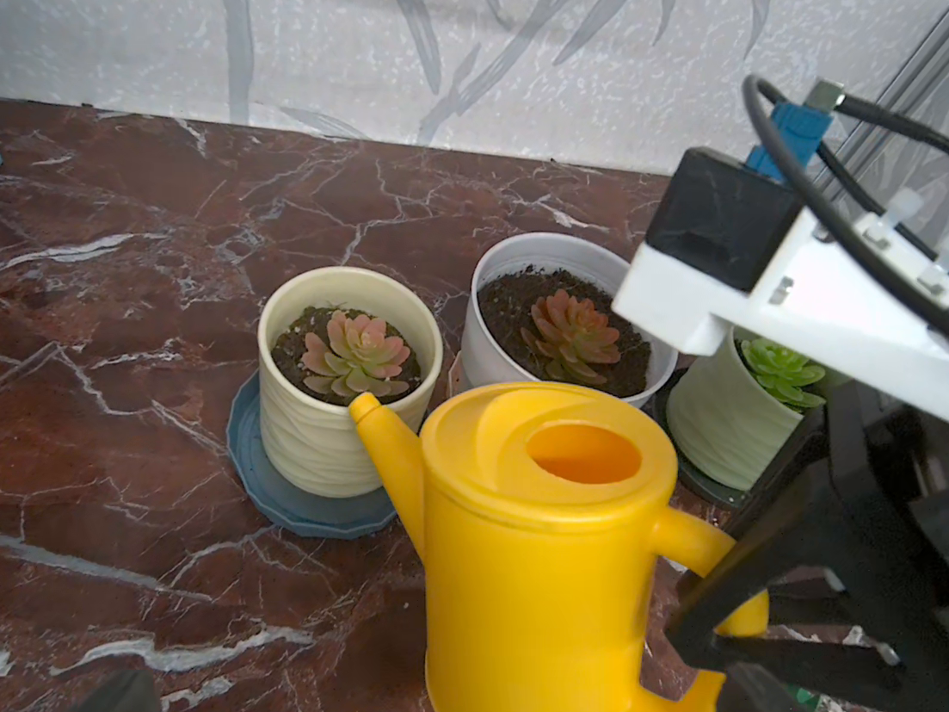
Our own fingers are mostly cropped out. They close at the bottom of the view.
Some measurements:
Depth of the cream pot at <351, 410> from the viewer? A rough figure will do. Answer: 285 millimetres.
In this wrist-cam shot, is the cream pot at <351, 410> on the left or the right side of the fingers? Answer: Left.
